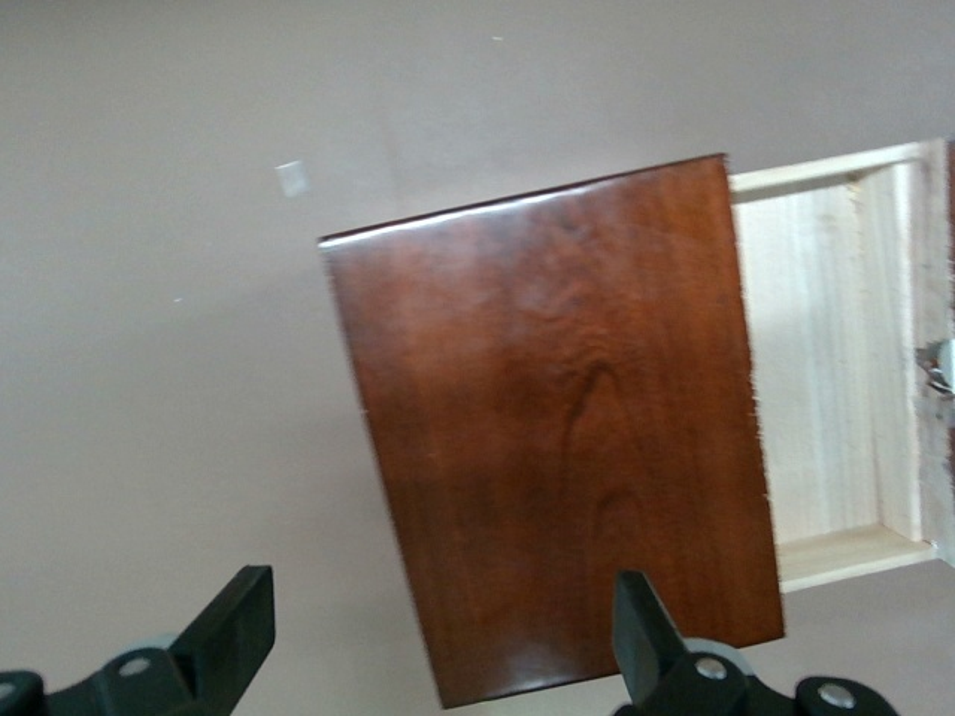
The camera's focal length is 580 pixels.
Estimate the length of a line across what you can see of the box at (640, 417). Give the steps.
True size ≈ 40.7 cm
Endpoints: (382, 473), (915, 359)
Size in pixels = √((915 - 382)² + (473 - 359)²) = 545 px
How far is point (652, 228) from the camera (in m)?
0.357
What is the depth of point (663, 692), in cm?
9.8
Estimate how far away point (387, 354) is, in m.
0.366
